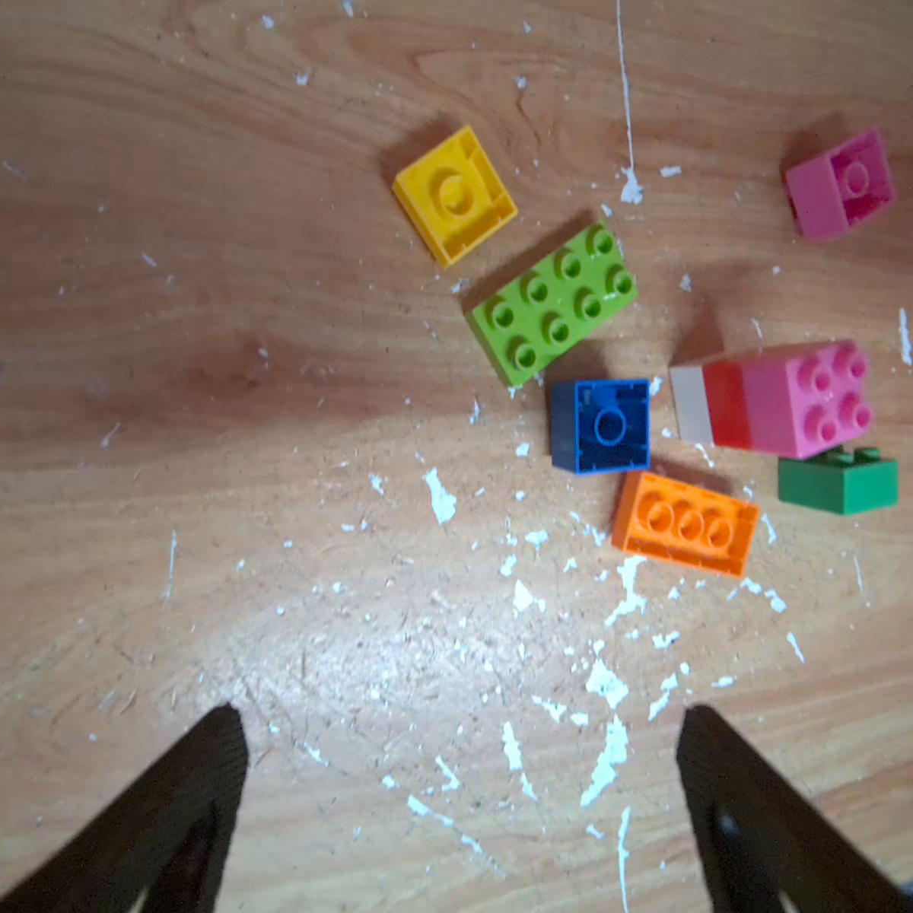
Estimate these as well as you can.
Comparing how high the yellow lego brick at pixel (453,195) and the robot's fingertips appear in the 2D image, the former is higher.
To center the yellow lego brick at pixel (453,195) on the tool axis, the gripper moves 0.2 cm left and 7.9 cm up.
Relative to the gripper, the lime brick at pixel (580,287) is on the right.
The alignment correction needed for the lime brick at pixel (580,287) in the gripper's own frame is 4.6 cm right and 4.9 cm up.
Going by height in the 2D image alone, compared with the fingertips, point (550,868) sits lower.
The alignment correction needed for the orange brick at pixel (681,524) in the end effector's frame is 9.6 cm right and 4.2 cm down.
